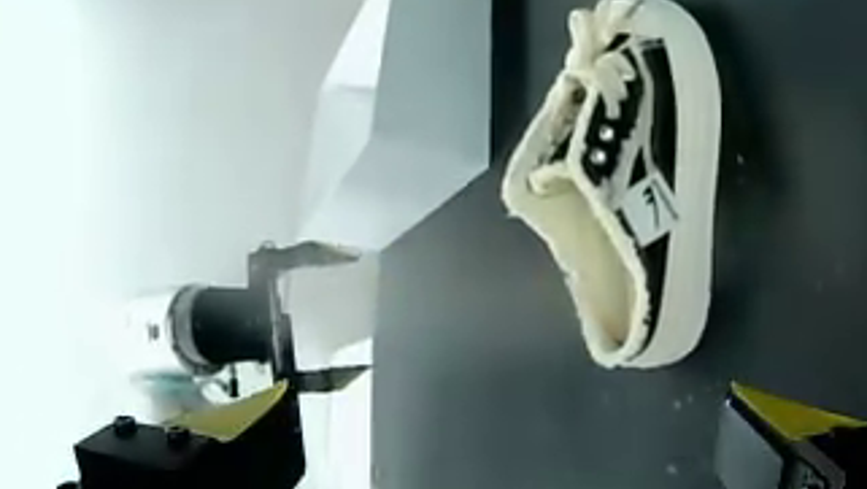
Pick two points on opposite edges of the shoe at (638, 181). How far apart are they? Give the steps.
Actual size ≈ 14.0 cm
Opposite edges: (504, 174), (717, 186)
Size in pixels = √((717 - 504)² + (186 - 174)²) = 213 px
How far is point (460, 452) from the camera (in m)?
0.572
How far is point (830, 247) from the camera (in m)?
0.268
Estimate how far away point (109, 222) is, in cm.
139.9
